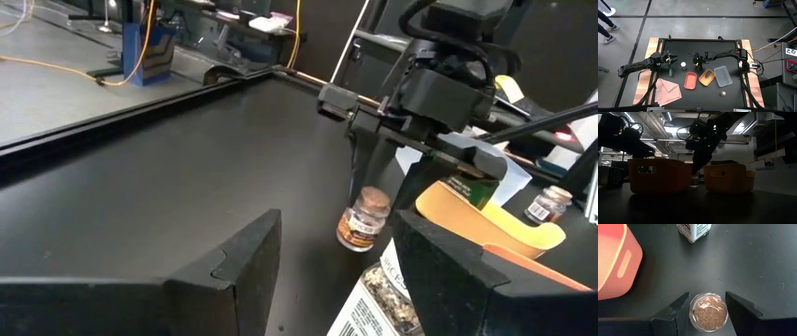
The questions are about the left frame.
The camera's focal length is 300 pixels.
The camera sees the dark grey-green jar @ (383, 298) at a depth of 17 centimetres.
The pinkish-brown spice jar @ (363, 220) is at a depth of 29 centimetres.
From the viewpoint of this photo, point (578, 75) is 189 centimetres away.
